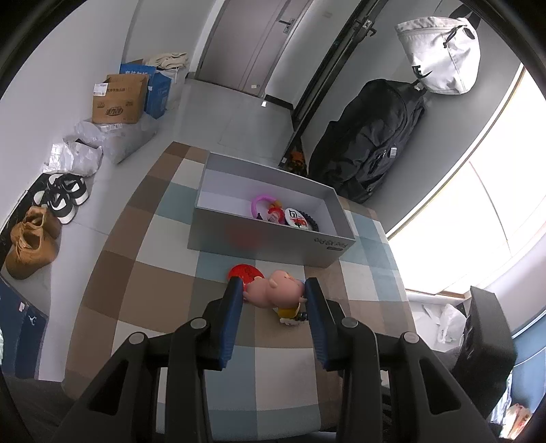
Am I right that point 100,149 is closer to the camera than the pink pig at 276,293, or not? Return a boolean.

false

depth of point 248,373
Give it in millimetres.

153 mm

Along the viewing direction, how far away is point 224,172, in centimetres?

24.7 cm

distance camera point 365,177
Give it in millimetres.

525 mm

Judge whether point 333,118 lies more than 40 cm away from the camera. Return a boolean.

true

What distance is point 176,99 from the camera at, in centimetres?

119.5 cm

